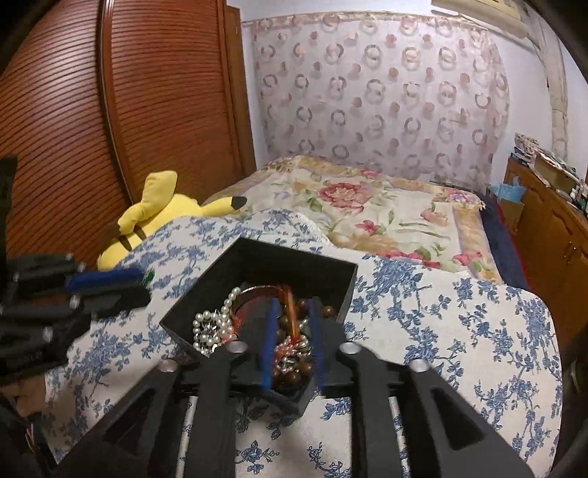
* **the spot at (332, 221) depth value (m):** 0.85
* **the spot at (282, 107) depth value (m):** 1.84
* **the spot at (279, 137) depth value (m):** 2.06
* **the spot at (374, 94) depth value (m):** 1.46
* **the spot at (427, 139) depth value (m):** 1.48
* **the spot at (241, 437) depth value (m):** 0.13
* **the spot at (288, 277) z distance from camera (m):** 0.23
